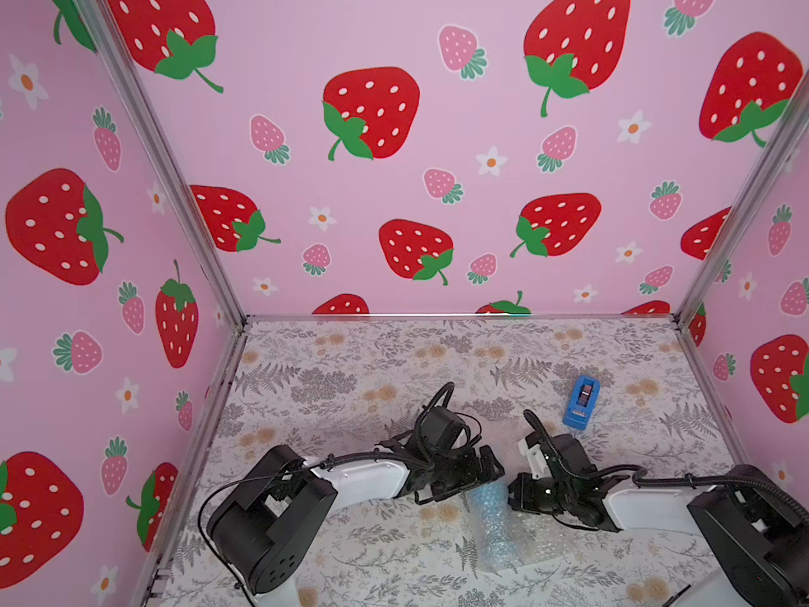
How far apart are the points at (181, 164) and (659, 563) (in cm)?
120.3
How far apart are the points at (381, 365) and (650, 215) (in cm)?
70.9
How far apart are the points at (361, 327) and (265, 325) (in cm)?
25.2
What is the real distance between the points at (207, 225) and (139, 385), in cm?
40.1
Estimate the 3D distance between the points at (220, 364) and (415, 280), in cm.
54.4
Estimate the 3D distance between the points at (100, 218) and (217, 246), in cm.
32.9
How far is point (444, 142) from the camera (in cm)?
92.9
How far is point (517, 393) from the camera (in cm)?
109.0
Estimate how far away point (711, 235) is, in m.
1.08
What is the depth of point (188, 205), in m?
0.99
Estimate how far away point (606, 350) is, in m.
1.18
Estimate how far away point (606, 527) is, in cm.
68.7
